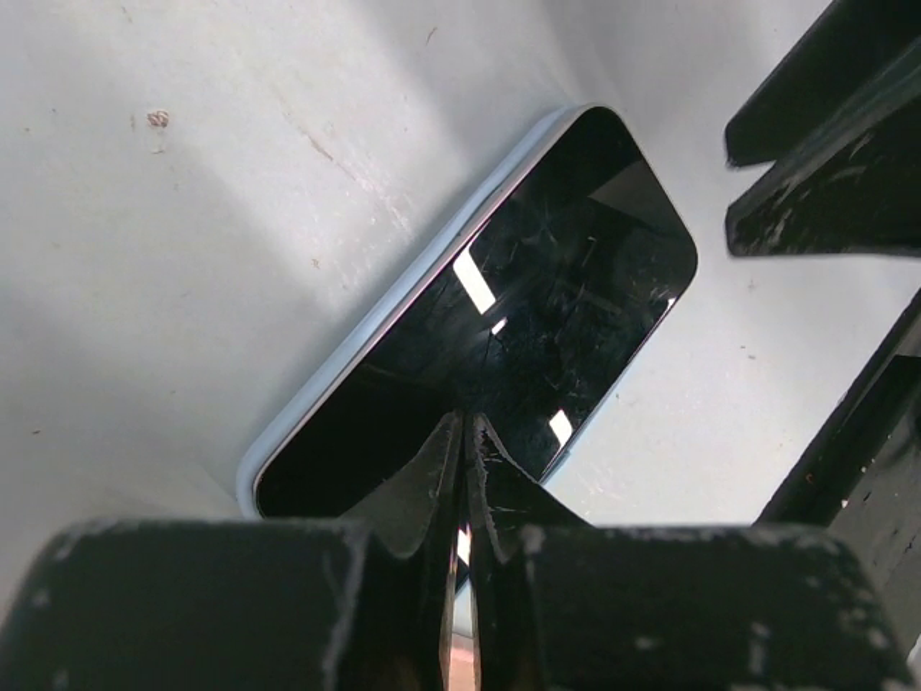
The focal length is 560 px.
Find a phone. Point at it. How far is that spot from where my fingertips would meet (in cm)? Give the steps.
Where the fingertips would meet: at (458, 417), depth ≈ 14.9 cm
Phone: at (533, 301), depth ≈ 16.5 cm
Forward = object depth - fingertip depth = 16.5 - 14.9 = 1.6 cm
Right of the fingertips ≈ 2.2 cm
Down from the fingertips ≈ -3.2 cm
Total distance = sqrt(forward^2 + right^2 + down^2) = sqrt(1.6^2 + 2.2^2 + (-3.2)^2) = 4.2 cm
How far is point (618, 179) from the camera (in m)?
0.171
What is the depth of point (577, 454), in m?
0.191
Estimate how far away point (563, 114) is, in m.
0.168
